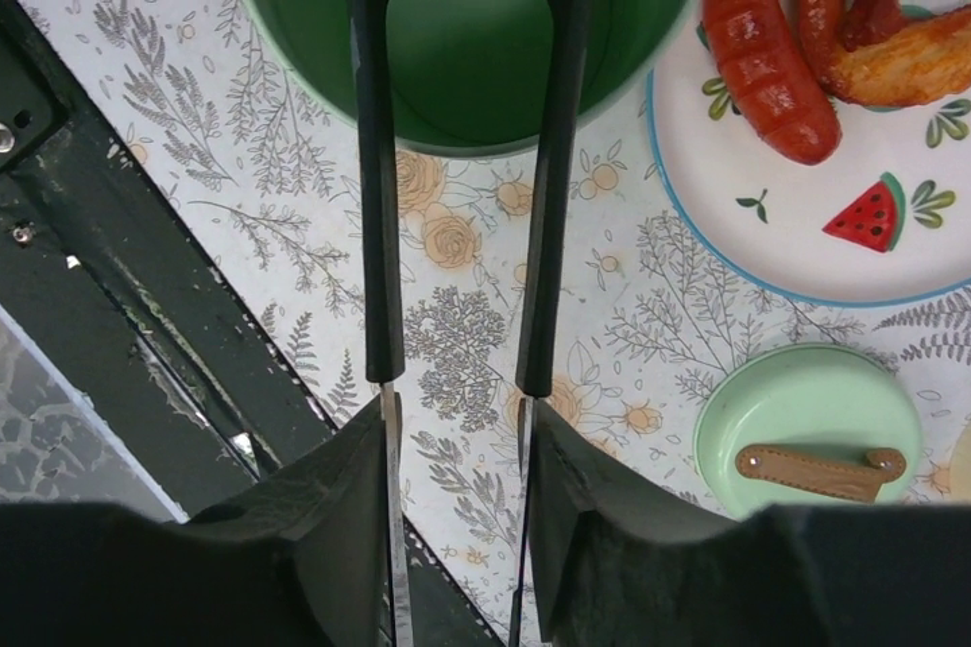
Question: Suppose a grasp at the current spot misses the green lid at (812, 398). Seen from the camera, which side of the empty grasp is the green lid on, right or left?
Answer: right

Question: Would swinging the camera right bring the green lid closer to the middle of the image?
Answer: yes

